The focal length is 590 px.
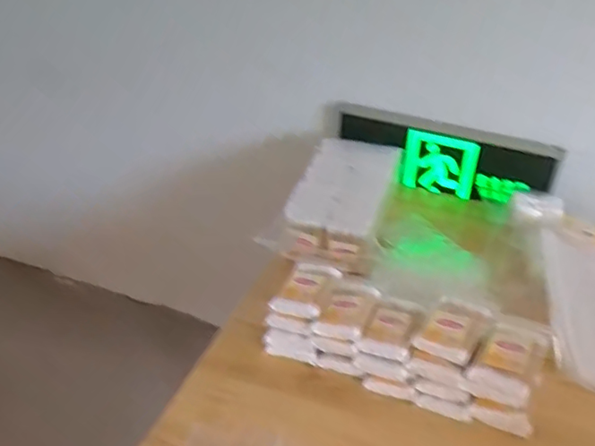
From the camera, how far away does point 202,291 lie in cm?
123.3

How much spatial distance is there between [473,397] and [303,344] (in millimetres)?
189

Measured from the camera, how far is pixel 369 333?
0.608 metres

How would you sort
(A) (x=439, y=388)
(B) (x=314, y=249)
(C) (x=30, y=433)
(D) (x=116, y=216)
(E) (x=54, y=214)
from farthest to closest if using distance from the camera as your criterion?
(C) (x=30, y=433) > (D) (x=116, y=216) > (E) (x=54, y=214) > (B) (x=314, y=249) > (A) (x=439, y=388)

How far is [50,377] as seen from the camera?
104.2 cm

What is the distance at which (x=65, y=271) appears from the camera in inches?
38.31

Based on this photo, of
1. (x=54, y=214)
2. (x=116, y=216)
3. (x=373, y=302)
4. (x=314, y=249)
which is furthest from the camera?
(x=116, y=216)

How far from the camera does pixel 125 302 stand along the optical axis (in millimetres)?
1123

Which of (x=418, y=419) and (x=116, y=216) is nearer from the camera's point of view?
(x=418, y=419)

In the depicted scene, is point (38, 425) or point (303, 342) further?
point (38, 425)

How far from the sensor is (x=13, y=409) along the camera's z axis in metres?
1.021

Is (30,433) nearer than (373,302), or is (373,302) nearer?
(373,302)

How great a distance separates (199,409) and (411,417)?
0.733 ft

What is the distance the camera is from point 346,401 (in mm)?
615

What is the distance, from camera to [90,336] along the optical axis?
108.0 cm

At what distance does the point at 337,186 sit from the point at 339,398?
30.0 cm

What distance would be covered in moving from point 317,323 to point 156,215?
0.477m

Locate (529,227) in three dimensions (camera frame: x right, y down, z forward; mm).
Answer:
(298, 5, 735)

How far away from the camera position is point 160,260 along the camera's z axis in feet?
3.627

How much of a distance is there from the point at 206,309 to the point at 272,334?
0.636m

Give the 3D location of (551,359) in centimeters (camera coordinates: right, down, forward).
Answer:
(27.6, 14.8, 61.7)

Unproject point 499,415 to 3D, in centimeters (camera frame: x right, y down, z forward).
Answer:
(20.2, 19.2, 57.0)

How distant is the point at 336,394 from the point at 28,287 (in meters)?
0.561
